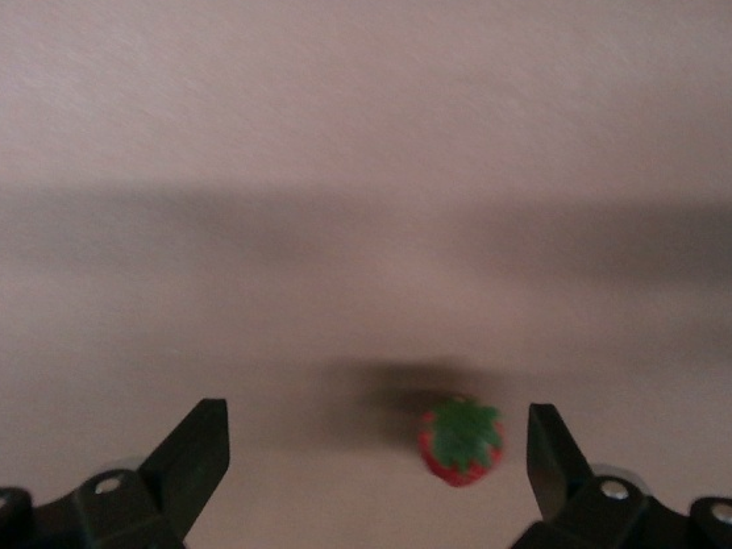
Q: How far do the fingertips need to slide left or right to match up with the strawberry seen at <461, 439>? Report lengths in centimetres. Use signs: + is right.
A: 3
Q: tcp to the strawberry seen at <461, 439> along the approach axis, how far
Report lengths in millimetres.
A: 13
